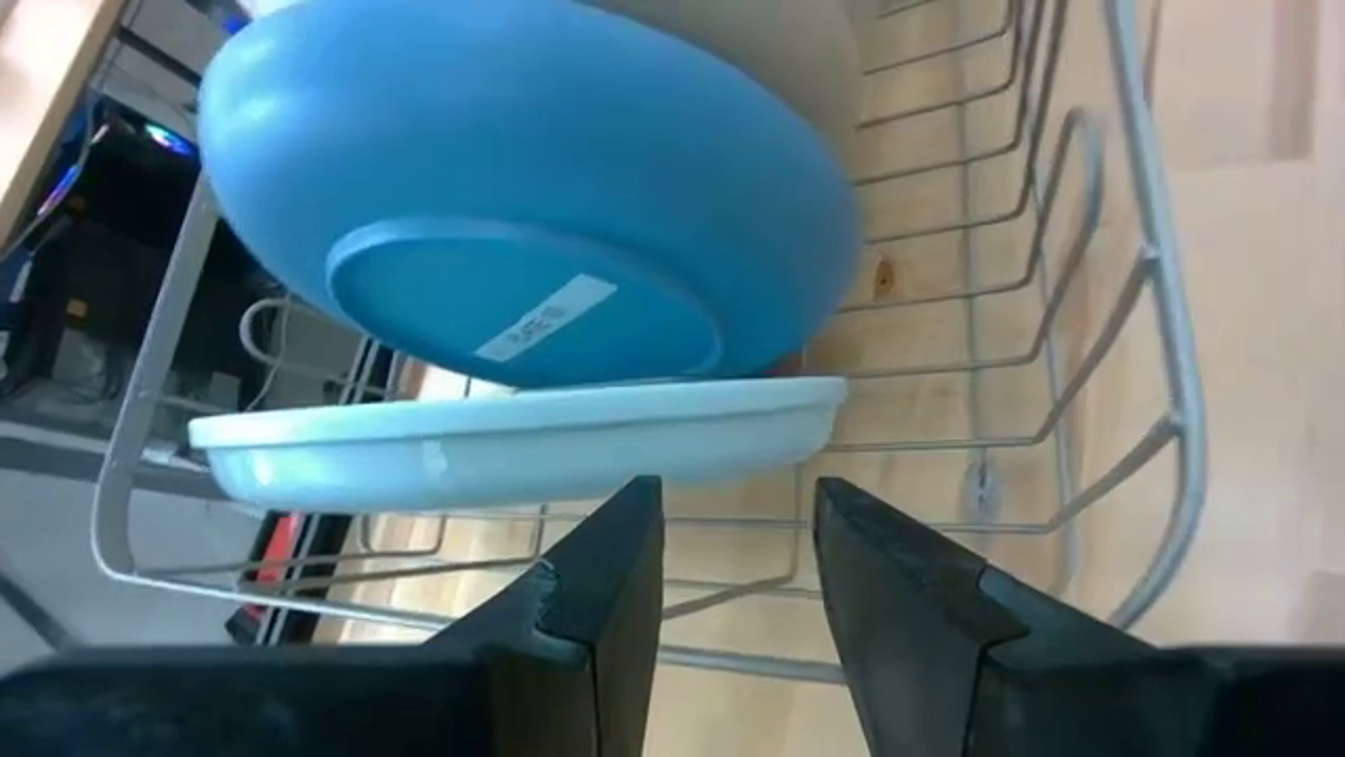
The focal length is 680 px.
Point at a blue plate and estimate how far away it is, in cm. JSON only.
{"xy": [511, 179], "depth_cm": 14.8}
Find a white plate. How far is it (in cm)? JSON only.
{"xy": [534, 448], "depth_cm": 13.1}
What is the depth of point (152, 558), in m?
2.068
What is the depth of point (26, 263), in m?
1.650
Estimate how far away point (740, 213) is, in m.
0.157
